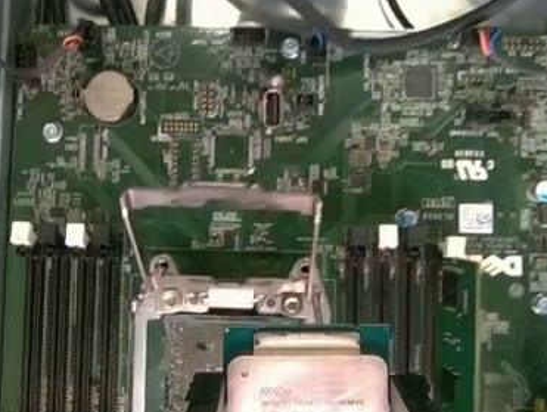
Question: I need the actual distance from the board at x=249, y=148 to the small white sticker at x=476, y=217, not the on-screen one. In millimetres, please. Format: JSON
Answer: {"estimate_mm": 93}

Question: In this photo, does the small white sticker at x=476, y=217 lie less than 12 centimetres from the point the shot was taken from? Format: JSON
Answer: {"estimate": false}

